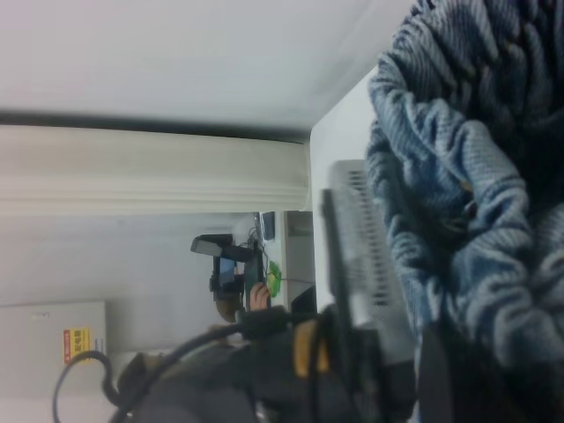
- Is the separation between the spot at pixel (85, 308) and the camera under 5.9 m? Return JSON.
- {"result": true}
- For the spot at pixel (71, 254) and the spot at pixel (70, 50), whose distance to the camera is larger? Return JSON.
- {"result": "spot at pixel (71, 254)"}
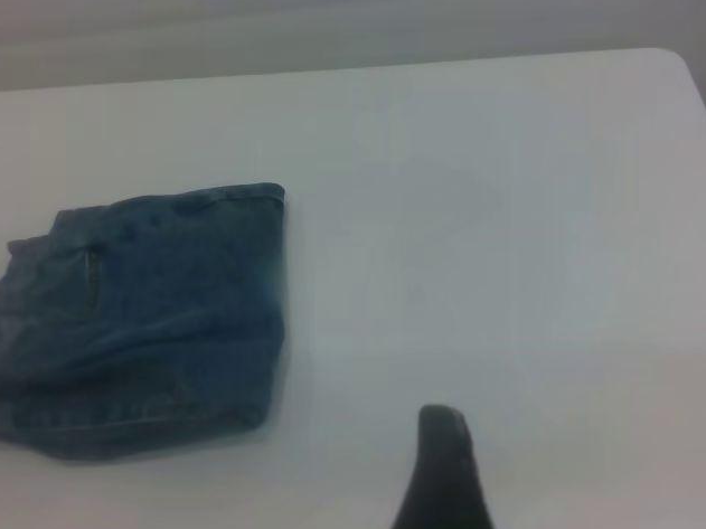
- Is the separation between the pants at (151, 321) and the camera under 0.31 m? Return JSON.
- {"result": false}
- For the spot at pixel (241, 194) and the spot at pixel (590, 400), whose distance to the camera is larger? Return JSON.
- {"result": "spot at pixel (241, 194)"}
